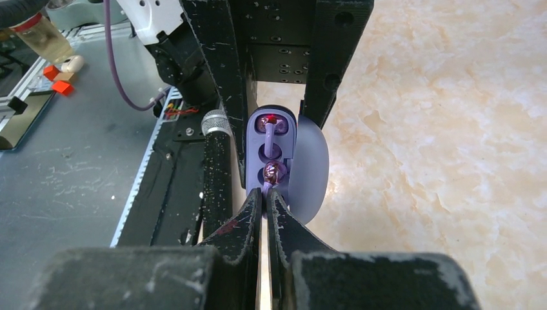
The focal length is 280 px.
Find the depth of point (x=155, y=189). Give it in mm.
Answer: Approx. 429 millimetres.
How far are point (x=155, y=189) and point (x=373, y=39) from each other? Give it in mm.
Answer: Approx. 461 millimetres.
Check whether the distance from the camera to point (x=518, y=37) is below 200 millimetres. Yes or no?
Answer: No.
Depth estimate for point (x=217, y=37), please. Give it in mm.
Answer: Approx. 127 millimetres.
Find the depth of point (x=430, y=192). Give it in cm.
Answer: Approx. 34.2 centimetres.
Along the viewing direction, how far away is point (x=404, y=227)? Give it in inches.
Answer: Approx. 12.9 inches.
